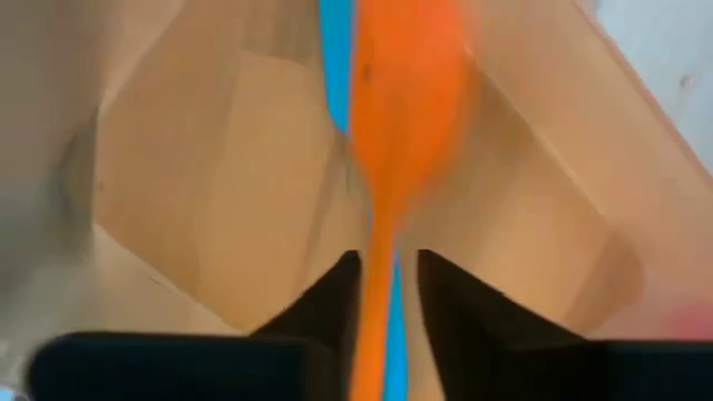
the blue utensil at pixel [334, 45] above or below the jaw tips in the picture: above
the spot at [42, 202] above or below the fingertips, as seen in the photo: above
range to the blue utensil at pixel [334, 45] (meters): 0.135
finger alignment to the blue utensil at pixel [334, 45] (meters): 0.019 left, 0.063 up
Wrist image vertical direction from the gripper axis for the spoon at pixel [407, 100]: up
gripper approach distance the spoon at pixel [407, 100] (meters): 0.050
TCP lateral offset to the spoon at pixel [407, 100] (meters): 0.009 right
